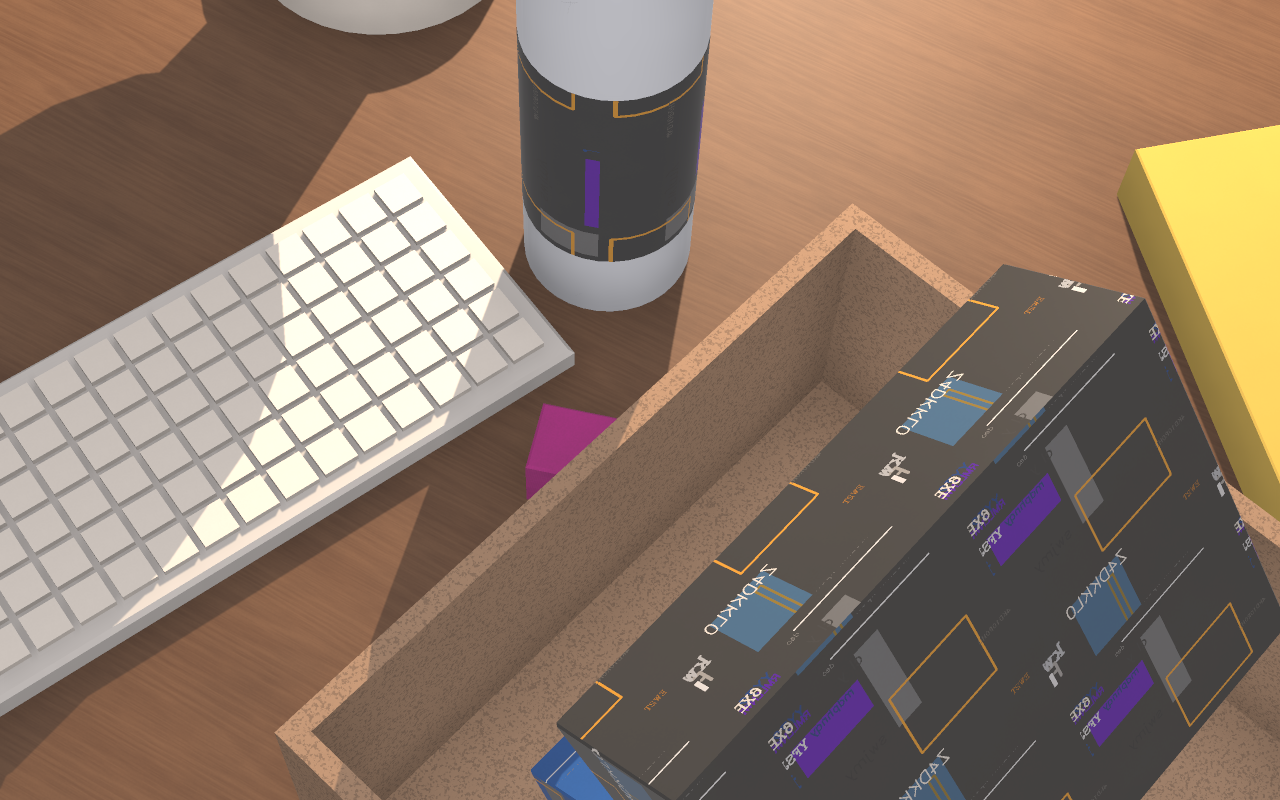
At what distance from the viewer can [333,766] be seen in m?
0.647

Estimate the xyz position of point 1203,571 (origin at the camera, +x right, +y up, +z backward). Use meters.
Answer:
(0.186, -0.057, -0.648)

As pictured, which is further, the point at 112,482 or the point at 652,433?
the point at 112,482

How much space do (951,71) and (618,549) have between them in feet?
1.046

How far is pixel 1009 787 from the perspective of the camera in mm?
617

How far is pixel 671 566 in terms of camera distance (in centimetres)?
81.6

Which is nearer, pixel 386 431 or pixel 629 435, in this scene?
pixel 629 435

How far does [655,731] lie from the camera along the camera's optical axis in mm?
562

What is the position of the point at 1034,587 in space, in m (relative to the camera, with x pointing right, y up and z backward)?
(0.121, -0.057, -0.602)

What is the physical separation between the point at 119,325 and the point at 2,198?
102 millimetres

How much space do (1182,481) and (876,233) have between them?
7.01 inches

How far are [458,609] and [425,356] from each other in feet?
0.607

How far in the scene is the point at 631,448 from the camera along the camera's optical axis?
72.2 cm

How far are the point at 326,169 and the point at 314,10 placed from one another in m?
0.086

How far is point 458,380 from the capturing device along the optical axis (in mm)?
841

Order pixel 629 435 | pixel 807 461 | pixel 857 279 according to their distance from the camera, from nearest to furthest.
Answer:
1. pixel 629 435
2. pixel 857 279
3. pixel 807 461

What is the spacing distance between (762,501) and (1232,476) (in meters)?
0.205

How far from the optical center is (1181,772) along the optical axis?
0.778 m

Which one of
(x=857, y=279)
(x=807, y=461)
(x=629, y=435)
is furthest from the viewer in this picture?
(x=807, y=461)

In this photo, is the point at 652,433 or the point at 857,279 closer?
the point at 652,433

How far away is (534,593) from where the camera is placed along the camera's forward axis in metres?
0.742

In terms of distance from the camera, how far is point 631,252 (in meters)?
0.842

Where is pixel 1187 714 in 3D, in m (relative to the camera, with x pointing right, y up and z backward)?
(0.184, -0.106, -0.661)
